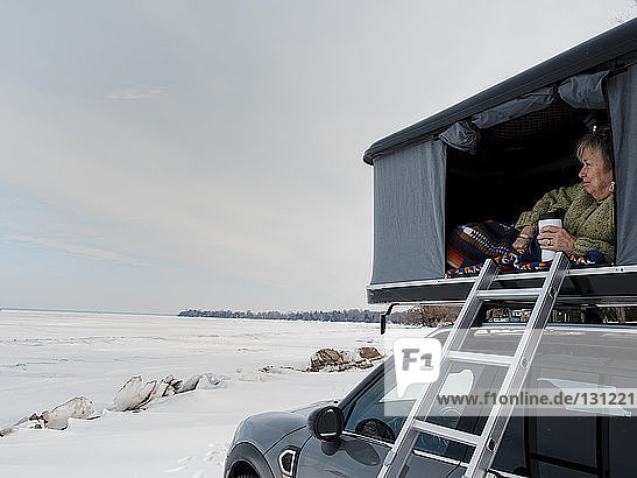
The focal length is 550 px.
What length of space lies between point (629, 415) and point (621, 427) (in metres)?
0.05

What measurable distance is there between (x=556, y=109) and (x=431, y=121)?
0.95 m

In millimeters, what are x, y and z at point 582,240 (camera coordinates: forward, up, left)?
(2586, -8, -1246)

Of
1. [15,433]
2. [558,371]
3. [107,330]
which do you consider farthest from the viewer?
[107,330]

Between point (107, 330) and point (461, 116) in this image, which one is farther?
point (107, 330)

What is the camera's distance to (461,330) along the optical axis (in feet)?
8.72

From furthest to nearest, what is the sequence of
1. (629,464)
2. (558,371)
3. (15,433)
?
(15,433), (558,371), (629,464)

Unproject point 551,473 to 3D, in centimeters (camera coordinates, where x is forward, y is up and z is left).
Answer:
(202, -86, -86)

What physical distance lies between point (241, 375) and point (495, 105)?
11.1 m

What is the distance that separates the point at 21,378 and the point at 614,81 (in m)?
14.6

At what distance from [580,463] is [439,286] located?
4.46 feet

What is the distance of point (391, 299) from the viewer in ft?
11.6

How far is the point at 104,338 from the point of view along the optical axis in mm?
30372

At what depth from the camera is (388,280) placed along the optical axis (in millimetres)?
3581

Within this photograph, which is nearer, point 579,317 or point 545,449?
point 545,449

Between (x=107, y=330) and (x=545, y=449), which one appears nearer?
(x=545, y=449)

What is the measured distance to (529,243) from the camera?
9.92 ft

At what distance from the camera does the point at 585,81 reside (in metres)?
2.46

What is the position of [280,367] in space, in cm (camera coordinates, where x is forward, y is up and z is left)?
(1589, -375, 112)

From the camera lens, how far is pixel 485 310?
9.23 feet

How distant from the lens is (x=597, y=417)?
1.99 metres

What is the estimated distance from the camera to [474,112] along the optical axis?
3010 millimetres

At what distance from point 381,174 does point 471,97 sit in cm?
84
